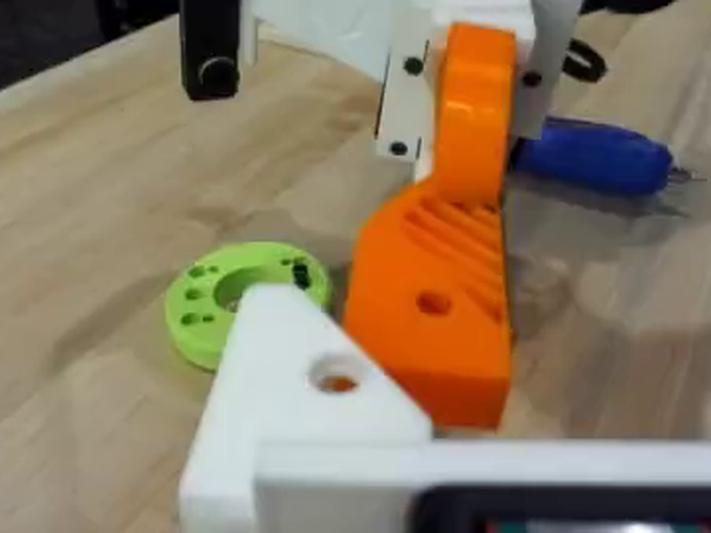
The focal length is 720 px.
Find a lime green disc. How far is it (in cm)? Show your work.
Position in the image: (249, 264)
Edge pixels: (171, 333), (309, 256)
Span in the image = sqrt((309 - 171)^2 + (333 - 256)^2) = 158 px
True span: about 8.5 cm
Distance = focal length * true span / span in the image = 720 * 8.5 / 158 = 38.7 cm
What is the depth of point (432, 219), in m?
0.192
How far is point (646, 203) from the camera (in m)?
0.498
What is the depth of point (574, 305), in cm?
41.3
